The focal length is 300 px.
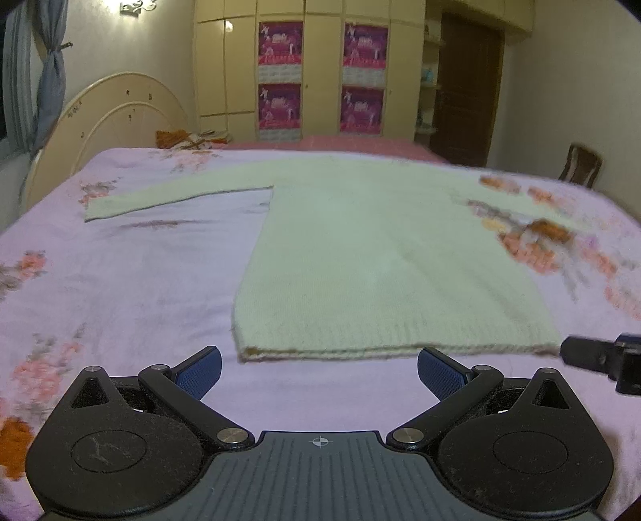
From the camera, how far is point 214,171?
0.567 meters

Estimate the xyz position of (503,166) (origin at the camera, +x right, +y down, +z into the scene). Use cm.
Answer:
(219.0, -132.9, 290.4)

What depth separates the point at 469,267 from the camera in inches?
13.47

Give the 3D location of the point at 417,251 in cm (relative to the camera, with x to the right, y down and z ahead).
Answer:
(12.4, -3.4, 36.9)

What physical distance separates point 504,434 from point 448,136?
11.889ft

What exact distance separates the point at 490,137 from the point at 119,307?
393.1 centimetres

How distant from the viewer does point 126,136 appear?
49.01 inches

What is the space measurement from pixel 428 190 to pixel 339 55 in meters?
2.306

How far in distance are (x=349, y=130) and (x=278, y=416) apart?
273.8 cm

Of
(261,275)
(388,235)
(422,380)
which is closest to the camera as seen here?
(422,380)

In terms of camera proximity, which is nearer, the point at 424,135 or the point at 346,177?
the point at 346,177

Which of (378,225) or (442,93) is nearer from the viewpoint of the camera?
(378,225)

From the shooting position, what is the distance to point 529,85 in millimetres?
2090

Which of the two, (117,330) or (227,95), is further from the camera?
(227,95)

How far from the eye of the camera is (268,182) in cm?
52.5

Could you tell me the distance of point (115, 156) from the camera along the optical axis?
59.7 centimetres

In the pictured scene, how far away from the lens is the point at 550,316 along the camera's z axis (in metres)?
0.271

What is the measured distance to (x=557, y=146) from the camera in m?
1.948

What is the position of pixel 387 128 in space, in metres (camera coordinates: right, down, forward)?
(0.624, -1.394, 2.488)

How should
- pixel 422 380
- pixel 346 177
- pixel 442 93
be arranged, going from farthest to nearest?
pixel 442 93 → pixel 346 177 → pixel 422 380

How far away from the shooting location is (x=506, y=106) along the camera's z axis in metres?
2.601

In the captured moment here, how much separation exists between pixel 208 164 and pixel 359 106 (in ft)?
7.407

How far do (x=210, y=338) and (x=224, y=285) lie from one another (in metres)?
0.073
